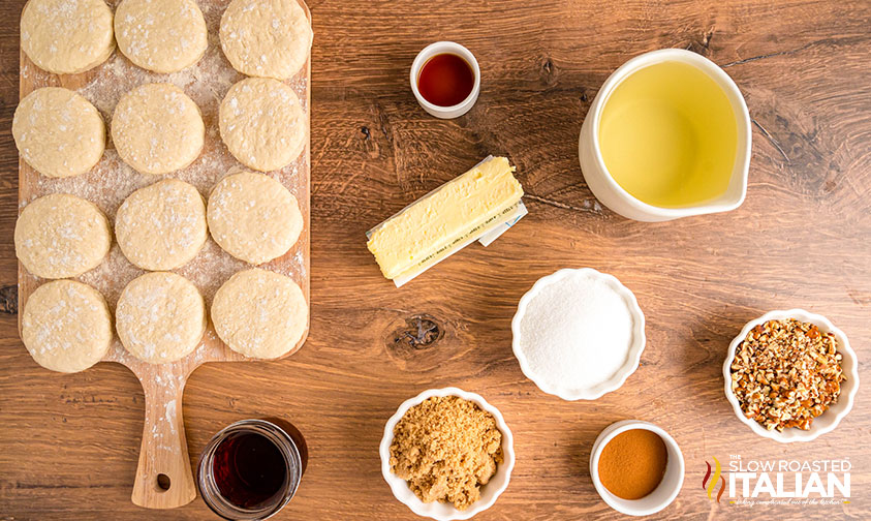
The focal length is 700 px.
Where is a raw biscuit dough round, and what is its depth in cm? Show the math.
Position in the image: (61, 236)
Edges: (16, 240), (111, 232)
Size in the image = √((111 - 16)² + (240 - 232)²) = 95 px
True size ≈ 7.1 cm
Distance = focal length × true size / size in the image = 700 × 7.1 / 95 = 52.3 cm
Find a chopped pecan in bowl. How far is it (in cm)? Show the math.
Position in the image: (790, 375)
Edges: (723, 363), (858, 388)
Size in the image = √((858 - 723)² + (388 - 363)²) = 137 px
True size ≈ 10.1 cm
Distance = focal length × true size / size in the image = 700 × 10.1 / 137 = 51.6 cm
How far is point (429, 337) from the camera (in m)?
0.547
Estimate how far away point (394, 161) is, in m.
0.547
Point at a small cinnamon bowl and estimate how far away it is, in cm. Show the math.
Position in the image: (660, 490)
Edges: (601, 431), (671, 503)
Size in the image = √((671 - 601)² + (503 - 431)²) = 100 px
True size ≈ 7.4 cm
Distance = focal length × true size / size in the image = 700 × 7.4 / 100 = 51.8 cm
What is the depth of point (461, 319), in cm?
54.7
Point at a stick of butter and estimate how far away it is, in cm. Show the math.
Position in the image: (447, 219)
Edges: (377, 261), (514, 178)
Size in the image = √((514 - 377)² + (261 - 178)²) = 160 px
True size ≈ 11.8 cm
Distance = focal length × true size / size in the image = 700 × 11.8 / 160 = 51.6 cm
